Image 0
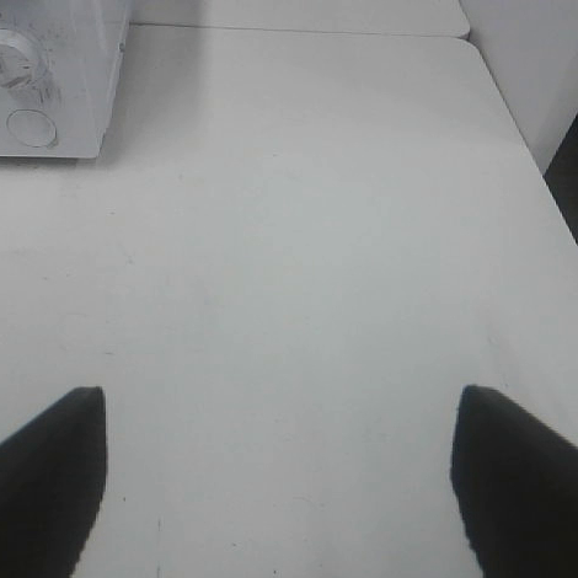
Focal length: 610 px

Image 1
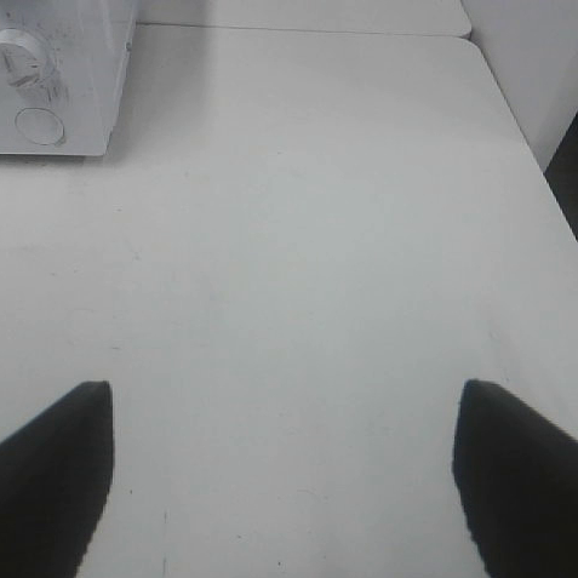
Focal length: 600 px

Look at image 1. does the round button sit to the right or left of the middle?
Left
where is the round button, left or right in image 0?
Left
